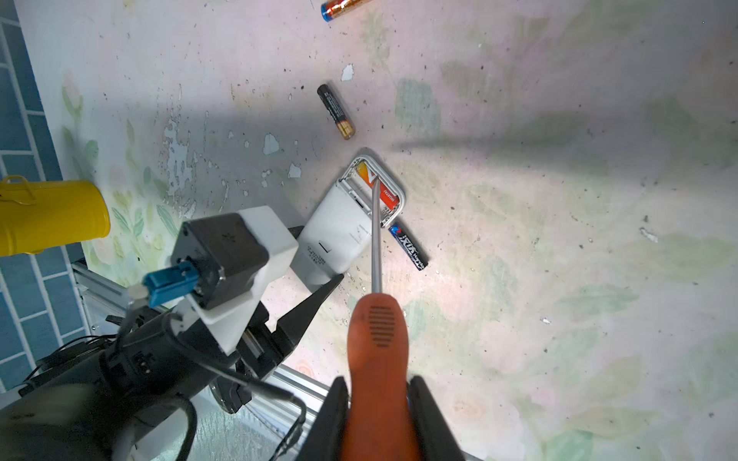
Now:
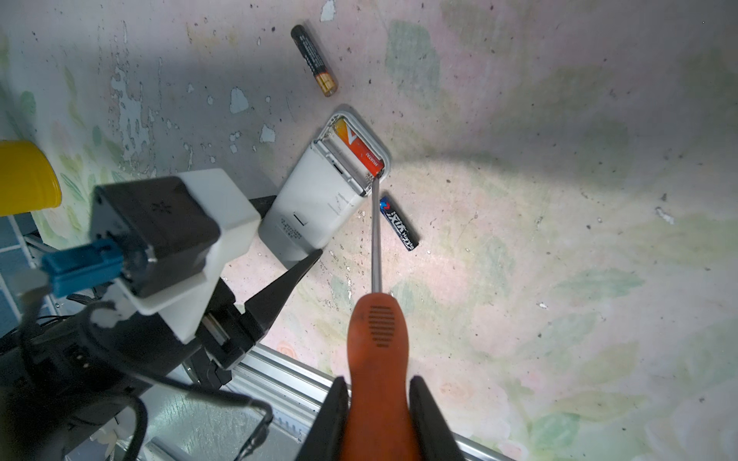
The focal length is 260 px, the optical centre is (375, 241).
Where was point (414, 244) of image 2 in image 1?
[424, 265]
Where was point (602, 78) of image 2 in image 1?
[579, 120]
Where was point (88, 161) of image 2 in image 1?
[137, 197]
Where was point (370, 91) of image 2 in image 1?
[382, 134]
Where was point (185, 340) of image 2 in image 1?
[227, 352]
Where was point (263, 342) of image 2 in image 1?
[285, 361]
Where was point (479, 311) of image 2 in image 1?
[487, 327]
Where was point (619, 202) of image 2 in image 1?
[606, 224]
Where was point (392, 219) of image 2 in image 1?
[404, 242]
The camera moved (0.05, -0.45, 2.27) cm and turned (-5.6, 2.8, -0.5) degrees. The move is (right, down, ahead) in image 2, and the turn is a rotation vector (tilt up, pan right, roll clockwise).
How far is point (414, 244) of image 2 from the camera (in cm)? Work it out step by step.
In image 1: (424, 265)
Lens distortion: small
Without the rotation = (424, 265) rotated by (5.6, -2.8, 0.5) degrees = (411, 240)
Shift in y = 240 - 244 = -4 px, too small to triangulate
Depth by eye ~ 19.4 cm
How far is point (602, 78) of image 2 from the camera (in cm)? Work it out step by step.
In image 1: (579, 120)
Lens distortion: small, but non-square pixels can throw off triangulation
Depth by eye ~ 13.4 cm
